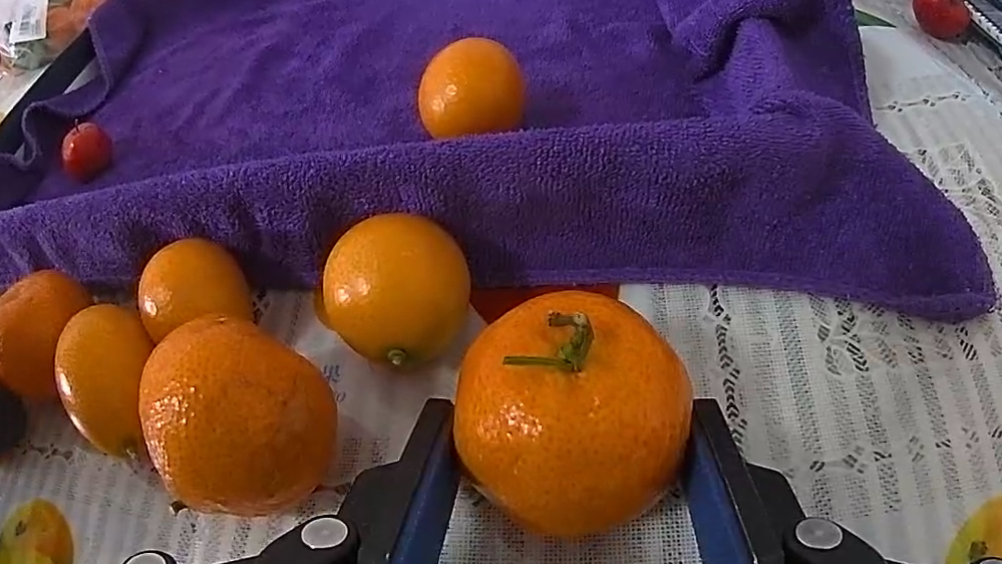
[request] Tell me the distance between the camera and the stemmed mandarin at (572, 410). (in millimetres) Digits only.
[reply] 96
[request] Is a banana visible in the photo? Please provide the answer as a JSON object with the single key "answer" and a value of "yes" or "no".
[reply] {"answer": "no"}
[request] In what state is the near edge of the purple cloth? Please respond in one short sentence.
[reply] The near edge of the purple cloth is folded over.
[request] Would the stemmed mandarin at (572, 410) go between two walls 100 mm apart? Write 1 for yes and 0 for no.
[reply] 1
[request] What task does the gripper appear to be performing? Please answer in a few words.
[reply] Grasping an orange citrus fruit
